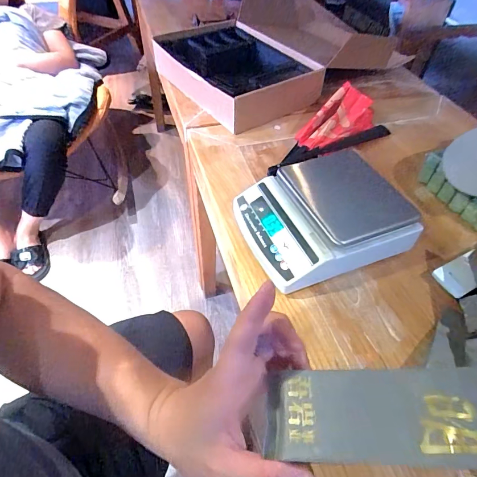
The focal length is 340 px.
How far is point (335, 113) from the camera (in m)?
0.706
